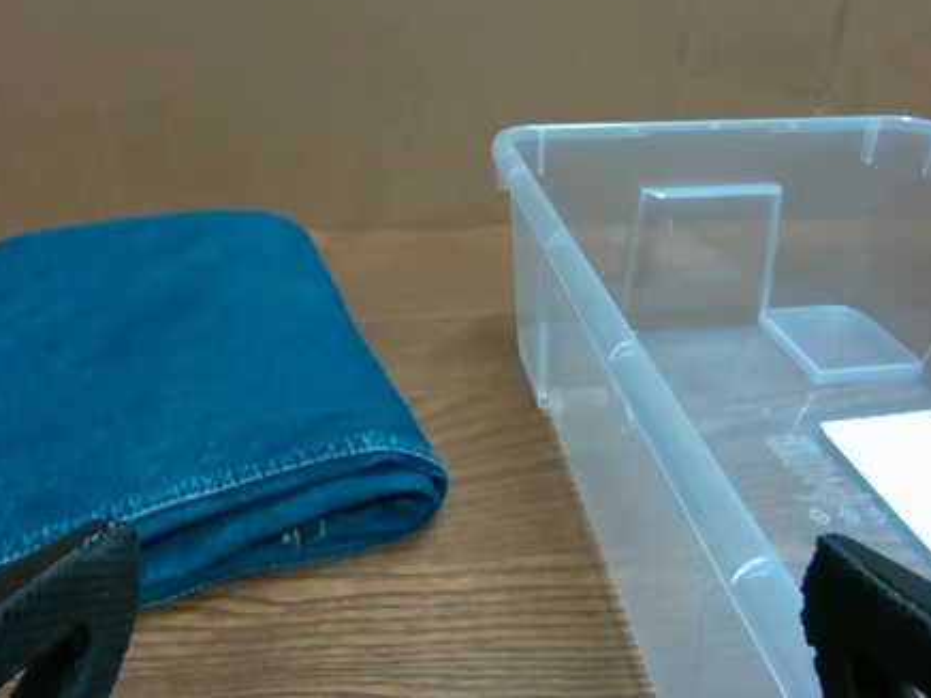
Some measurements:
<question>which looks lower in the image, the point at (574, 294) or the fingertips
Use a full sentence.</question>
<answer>In the image, the fingertips appear lower than the point at (574, 294).</answer>
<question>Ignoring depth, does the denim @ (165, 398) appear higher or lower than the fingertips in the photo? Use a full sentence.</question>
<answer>In the photo, the denim @ (165, 398) appears higher than the fingertips.</answer>
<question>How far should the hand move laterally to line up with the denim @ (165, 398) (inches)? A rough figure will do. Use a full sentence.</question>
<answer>To line the gripper up with the denim @ (165, 398), it needs to move 5 inches to the left.</answer>
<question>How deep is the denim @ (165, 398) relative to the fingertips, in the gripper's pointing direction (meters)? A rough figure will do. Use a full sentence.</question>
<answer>The forward distance from the fingertips along the approach axis to the denim @ (165, 398) is 0.19 meters.</answer>
